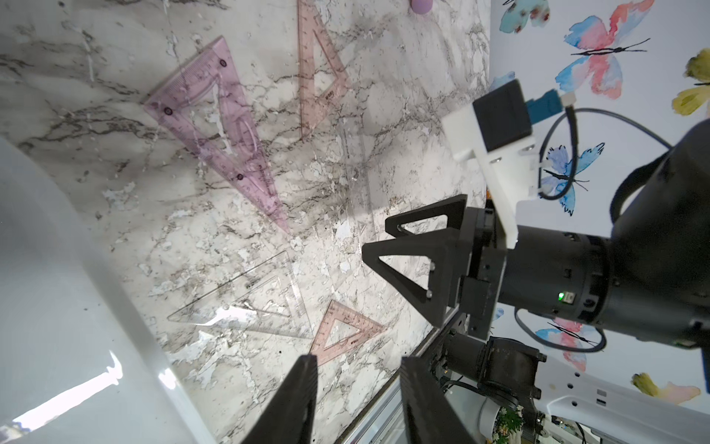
Depth estimate for the spot at [378, 218], please. Measure in inches. Tell me briefly. -> Close to 11.8 in.
Checking: how far is the spot at [252, 289] from my camera right now? Measure in inches. Tell me briefly. -> Depth: 7.5 in.
I want to know how far the spot at [527, 353] is from the camera. Measure in inches. Tell me briefly. -> About 14.6 in.
distance from the spot at [341, 429] to the spot at [238, 162]? Measure in inches. Tell me briefly. -> The distance is about 11.3 in.
Report the depth value at the spot at [238, 162]. Measure in inches. Tell me briefly. -> The depth is 6.9 in.
the depth at the spot at [113, 376]? Measure in inches. Tell me briefly. -> The depth is 5.4 in.
How far into the scene is the spot at [105, 270], counting from the camera? Measure in inches. Tell me briefly. -> I'd say 5.2 in.
Please report the distance between the lens and the spot at [341, 429]. Measure in inches. Tell me briefly. -> 11.1 in.
